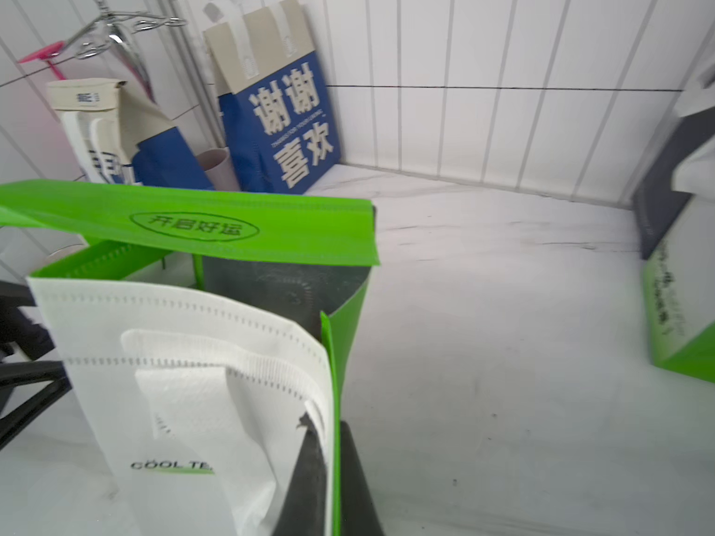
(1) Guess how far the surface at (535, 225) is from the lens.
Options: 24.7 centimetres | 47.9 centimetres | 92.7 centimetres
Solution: 47.9 centimetres
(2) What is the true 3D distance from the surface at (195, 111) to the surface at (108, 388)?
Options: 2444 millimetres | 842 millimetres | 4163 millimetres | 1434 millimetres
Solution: 842 millimetres
